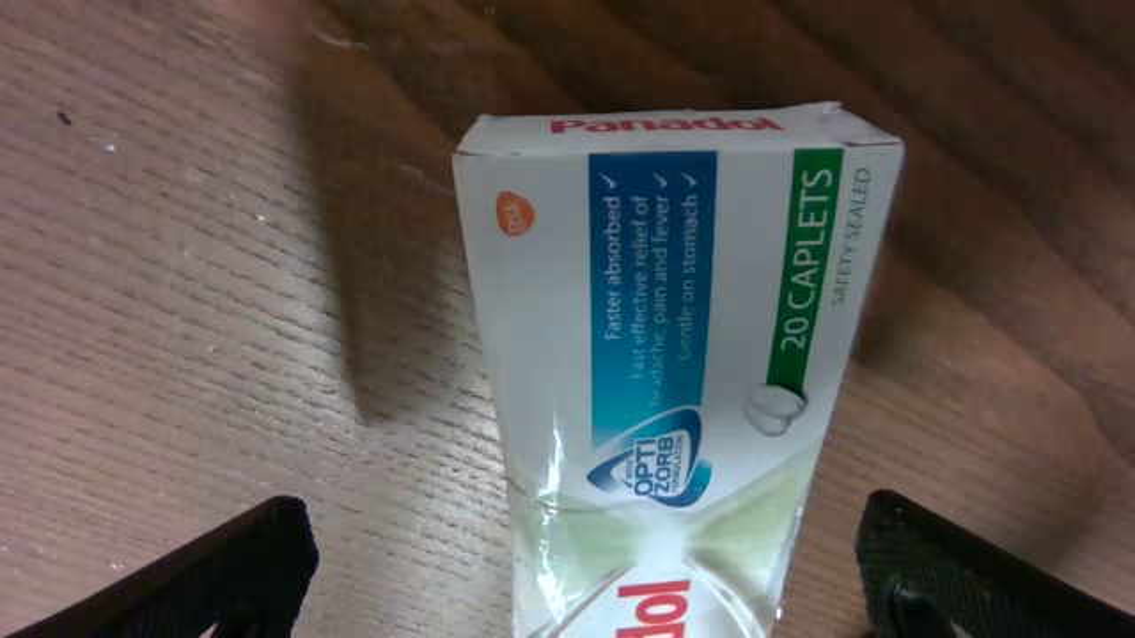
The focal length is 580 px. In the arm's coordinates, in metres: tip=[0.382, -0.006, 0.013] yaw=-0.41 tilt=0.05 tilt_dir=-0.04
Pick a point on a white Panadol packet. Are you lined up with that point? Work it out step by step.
White Panadol packet: pixel (676, 229)
Where the gripper would land: (568, 524)
Error right in the image ≈ 0.011 m
Error up in the image ≈ 0.052 m
Image right, in the arm's axes = (cos(yaw), sin(yaw)) = (cos(-0.41), sin(-0.41)) = (0.917, -0.399)
Image up, in the arm's axes = (-sin(yaw), cos(yaw)) = (0.399, 0.917)
Move = error right * image right + error up * image up = 0.011 * (0.917, -0.399) + 0.052 * (0.399, 0.917) = (0.031, 0.043) m
New position = tip + move = (0.382, -0.006) + (0.031, 0.043) = (0.413, 0.037) m
Distance to move = sqrt(0.031^2 + 0.043^2) = 0.053 m
Lined up (within 0.02 m)? 0.053 >= 0.02, so no
